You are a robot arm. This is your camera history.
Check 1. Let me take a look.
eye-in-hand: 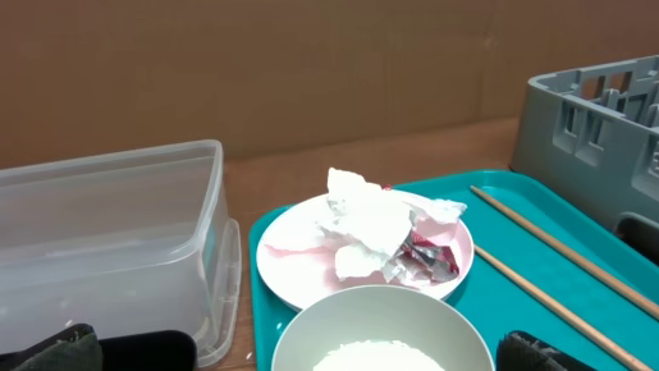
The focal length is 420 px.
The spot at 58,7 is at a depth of 484 millimetres.
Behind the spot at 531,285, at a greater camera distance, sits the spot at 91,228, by 107 millimetres.
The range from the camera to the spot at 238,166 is 588 millimetres.
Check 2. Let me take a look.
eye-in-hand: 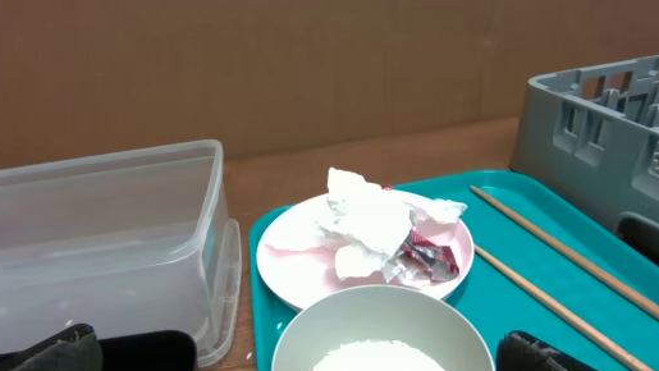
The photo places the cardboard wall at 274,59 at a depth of 558 millimetres.
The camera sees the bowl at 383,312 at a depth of 276 millimetres.
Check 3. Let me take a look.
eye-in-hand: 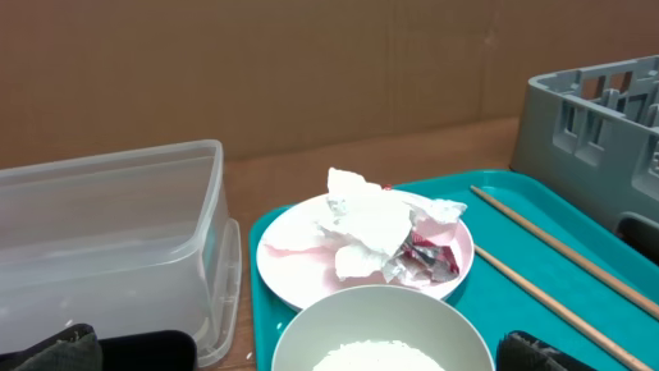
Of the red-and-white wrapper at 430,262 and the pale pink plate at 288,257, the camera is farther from the pale pink plate.
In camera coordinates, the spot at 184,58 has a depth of 537 millimetres.
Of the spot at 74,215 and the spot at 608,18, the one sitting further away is the spot at 608,18.
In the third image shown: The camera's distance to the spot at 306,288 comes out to 345 millimetres.
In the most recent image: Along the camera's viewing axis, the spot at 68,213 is 423 millimetres out.
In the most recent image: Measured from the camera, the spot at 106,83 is 534 millimetres away.
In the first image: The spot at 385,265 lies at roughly 290 millimetres from the camera.
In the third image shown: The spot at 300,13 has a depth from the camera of 538 millimetres.
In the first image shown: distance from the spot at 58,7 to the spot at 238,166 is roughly 293 millimetres
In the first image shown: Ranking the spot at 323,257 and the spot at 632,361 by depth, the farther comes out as the spot at 323,257.
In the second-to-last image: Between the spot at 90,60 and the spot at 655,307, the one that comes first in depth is the spot at 655,307.
